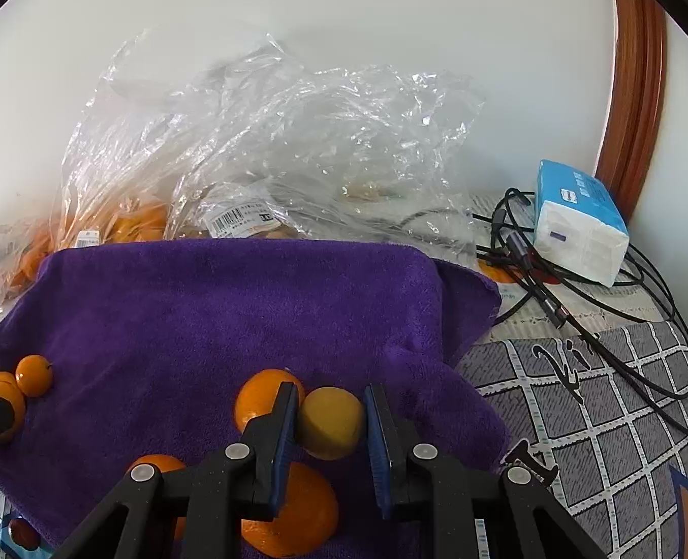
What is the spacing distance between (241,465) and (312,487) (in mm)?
43

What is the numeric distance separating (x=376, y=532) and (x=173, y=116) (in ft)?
1.137

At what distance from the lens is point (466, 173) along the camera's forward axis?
0.329 metres

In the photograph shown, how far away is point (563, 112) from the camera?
27.5cm

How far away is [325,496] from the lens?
94 mm

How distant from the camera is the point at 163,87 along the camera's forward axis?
21.1cm

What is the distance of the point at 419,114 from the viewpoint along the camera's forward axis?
192 mm

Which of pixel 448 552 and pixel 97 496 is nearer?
pixel 448 552

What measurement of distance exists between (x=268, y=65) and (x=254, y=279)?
204 millimetres

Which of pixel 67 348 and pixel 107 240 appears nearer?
pixel 67 348

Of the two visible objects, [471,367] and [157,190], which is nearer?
[471,367]

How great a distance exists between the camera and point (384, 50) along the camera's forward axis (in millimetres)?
248

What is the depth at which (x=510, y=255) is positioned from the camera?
23.1cm

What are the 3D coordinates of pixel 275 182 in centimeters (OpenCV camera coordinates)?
(-5.2, -7.5, 23.0)

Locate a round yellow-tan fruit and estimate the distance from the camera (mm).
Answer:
(331,423), 97 mm

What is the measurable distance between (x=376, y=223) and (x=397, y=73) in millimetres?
119

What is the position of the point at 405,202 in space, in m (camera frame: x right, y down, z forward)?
(0.052, -0.066, 0.258)

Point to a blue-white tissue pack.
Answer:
(579,221)

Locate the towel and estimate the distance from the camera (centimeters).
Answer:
(223, 312), 19.3 centimeters

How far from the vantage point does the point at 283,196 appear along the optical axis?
8.88 inches
